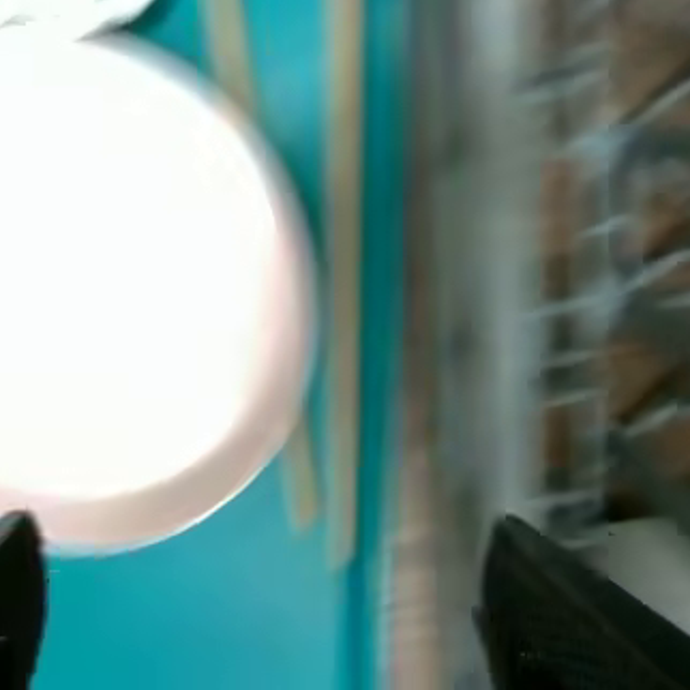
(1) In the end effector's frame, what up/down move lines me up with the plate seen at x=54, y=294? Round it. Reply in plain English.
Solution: For the arm to point straight at the plate seen at x=54, y=294, its up/down shift in gripper coordinates is 4 centimeters down.
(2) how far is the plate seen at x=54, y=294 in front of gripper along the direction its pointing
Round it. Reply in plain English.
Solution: The forward offset of the plate seen at x=54, y=294 from the gripper's fingertips along the gripper's pointing direction is 17 centimeters.
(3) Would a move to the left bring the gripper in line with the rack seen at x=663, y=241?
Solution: No
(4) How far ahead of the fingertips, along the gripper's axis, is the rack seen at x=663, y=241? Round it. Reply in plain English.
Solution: In the pointing direction, the distance still to close between the jaws and the rack seen at x=663, y=241 is 14 centimeters.
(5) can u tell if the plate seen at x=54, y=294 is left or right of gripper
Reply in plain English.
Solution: The plate seen at x=54, y=294 is positioned to the gripper's left.
